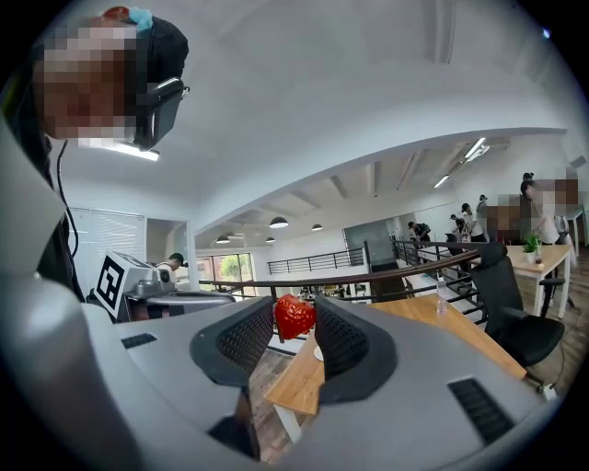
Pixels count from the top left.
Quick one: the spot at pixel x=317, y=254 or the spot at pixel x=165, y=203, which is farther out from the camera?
the spot at pixel x=317, y=254
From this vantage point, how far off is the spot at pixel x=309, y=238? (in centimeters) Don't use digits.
six hundred forty-nine centimetres
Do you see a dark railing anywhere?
yes
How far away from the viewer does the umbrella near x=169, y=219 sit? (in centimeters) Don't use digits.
not visible
